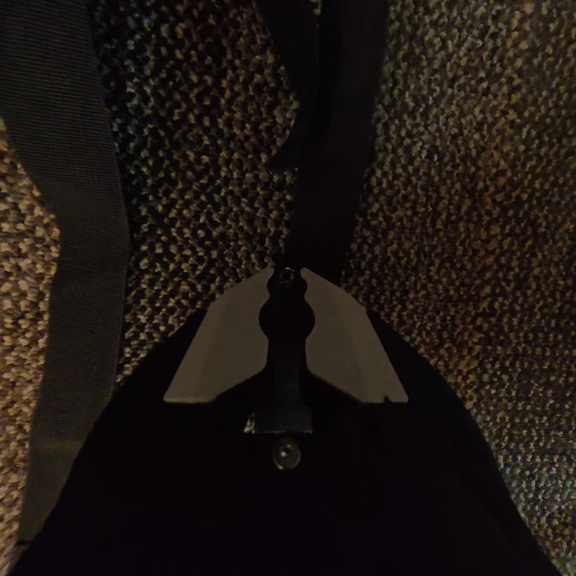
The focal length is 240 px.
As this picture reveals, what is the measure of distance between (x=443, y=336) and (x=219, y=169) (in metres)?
0.178

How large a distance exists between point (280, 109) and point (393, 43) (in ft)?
0.257

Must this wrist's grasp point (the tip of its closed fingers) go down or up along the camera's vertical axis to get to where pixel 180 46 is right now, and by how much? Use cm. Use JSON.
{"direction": "up", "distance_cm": 11.9}

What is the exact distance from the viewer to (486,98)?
0.152 meters

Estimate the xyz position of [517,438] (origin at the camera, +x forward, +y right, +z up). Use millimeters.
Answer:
(179, 170, -111)

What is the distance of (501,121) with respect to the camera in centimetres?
15.4

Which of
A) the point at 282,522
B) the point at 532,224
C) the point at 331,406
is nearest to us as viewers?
the point at 282,522

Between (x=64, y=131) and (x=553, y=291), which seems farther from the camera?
(x=553, y=291)

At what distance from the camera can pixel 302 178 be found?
5.57 inches

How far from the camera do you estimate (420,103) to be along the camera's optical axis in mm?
147

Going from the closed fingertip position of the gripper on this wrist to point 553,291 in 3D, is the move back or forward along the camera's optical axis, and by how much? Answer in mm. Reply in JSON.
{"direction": "forward", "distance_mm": 27}

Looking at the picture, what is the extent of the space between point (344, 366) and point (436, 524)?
37 mm

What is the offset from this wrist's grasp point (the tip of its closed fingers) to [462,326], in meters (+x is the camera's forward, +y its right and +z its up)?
(0.021, 0.120, -0.035)

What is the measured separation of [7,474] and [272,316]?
17.8 centimetres

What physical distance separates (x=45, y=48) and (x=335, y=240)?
15.4 cm

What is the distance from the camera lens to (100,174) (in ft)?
0.385

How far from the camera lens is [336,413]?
6.8cm

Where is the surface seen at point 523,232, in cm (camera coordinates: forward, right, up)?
(16.4, 16.0, 3.8)

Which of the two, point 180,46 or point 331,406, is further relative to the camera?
point 180,46

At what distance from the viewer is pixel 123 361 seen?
14.2 centimetres

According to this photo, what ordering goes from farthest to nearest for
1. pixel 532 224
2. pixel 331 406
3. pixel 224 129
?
pixel 532 224 > pixel 224 129 > pixel 331 406

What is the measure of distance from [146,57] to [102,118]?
0.047 m

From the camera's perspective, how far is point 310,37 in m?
0.128

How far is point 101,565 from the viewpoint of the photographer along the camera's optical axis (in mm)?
37

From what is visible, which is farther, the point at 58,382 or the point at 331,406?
the point at 58,382

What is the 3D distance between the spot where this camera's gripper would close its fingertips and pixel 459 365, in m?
0.137

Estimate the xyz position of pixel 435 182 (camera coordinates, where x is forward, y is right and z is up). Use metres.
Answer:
(0.154, 0.094, 0.067)
